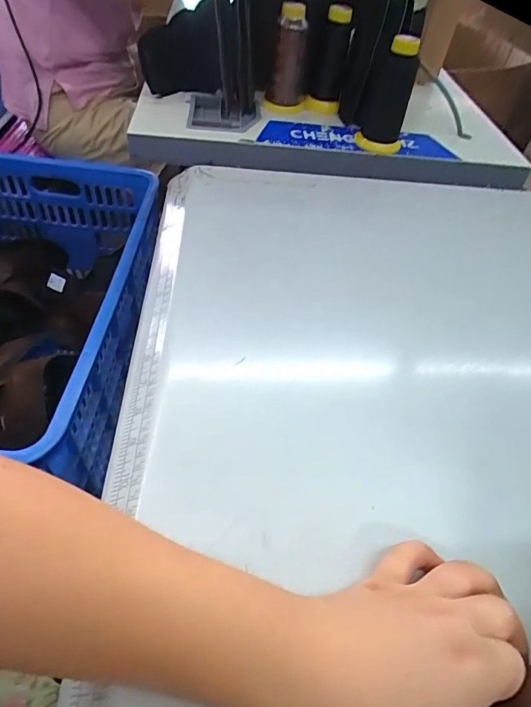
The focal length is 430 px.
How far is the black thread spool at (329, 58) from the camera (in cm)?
62.1
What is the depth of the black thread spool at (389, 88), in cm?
56.4
